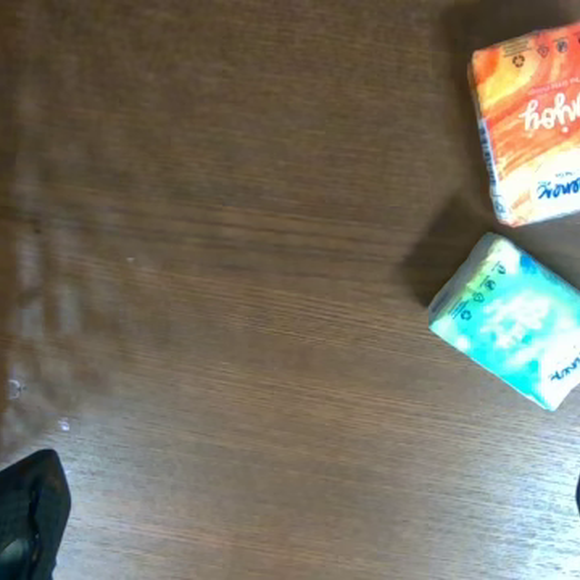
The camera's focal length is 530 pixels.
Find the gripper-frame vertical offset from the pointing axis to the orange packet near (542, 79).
2.2 inches up
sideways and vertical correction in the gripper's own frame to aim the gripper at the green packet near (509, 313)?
3.2 inches right / 1.6 inches down
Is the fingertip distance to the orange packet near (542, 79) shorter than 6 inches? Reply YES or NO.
NO
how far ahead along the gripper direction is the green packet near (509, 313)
5.4 inches
